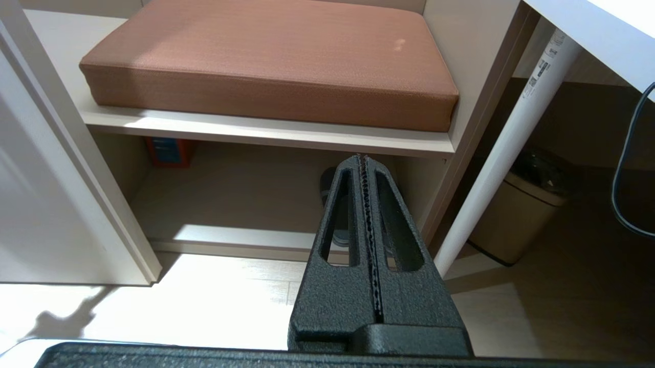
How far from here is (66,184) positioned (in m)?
0.565

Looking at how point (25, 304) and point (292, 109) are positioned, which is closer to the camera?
point (292, 109)

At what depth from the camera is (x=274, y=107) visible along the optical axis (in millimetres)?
612

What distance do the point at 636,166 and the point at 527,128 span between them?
1224 mm

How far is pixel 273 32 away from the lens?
2.243 feet

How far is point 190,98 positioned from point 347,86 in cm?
28.8

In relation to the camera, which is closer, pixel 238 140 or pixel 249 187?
pixel 238 140

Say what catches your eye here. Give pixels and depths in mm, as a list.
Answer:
- shelf (265, 135): 600 mm

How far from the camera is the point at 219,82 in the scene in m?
0.581

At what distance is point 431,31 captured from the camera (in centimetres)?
78.5

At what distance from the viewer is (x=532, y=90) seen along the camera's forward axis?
43.7cm

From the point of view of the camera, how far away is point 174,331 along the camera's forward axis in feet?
2.446

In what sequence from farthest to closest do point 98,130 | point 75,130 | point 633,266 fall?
point 633,266, point 98,130, point 75,130

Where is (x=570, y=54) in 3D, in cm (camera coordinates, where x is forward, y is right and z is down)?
(39.3, 28.9, -16.0)

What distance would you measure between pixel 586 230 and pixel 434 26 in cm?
80.4

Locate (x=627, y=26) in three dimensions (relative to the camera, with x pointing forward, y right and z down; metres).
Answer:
(0.260, 0.236, -0.128)

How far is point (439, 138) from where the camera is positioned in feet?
2.071

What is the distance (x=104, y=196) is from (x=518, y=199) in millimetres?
880
